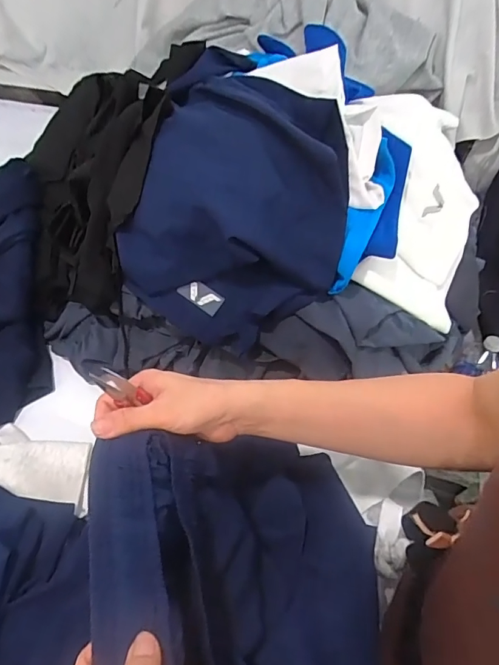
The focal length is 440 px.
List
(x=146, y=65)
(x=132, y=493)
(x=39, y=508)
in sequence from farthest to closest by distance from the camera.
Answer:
(x=146, y=65), (x=39, y=508), (x=132, y=493)

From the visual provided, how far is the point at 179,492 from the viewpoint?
33.4cm

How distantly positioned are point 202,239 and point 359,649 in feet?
1.35

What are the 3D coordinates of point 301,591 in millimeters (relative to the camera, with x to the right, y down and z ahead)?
(49, 251, 443)

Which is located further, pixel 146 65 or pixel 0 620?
pixel 146 65

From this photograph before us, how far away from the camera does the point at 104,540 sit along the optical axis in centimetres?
29.3

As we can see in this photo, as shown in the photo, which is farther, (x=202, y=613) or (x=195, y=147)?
(x=195, y=147)

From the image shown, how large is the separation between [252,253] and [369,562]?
335mm

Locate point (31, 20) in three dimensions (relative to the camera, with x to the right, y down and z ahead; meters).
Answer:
(-0.519, -0.745, 1.006)

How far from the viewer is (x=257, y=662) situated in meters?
0.40

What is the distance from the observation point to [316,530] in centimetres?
47.9

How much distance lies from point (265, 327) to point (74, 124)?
48.2 cm

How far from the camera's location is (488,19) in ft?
2.87

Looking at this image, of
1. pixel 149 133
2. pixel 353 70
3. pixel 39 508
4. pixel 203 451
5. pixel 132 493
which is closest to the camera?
pixel 132 493

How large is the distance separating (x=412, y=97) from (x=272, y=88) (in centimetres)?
24.3

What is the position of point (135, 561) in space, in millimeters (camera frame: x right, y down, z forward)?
(-75, 149, 290)

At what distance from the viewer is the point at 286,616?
42.6cm

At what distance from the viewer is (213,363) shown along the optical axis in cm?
55.7

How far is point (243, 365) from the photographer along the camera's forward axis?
557 millimetres

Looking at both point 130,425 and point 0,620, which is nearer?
point 130,425

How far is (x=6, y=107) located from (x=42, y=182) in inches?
25.04

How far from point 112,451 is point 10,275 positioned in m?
0.42

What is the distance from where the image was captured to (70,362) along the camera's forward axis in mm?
626
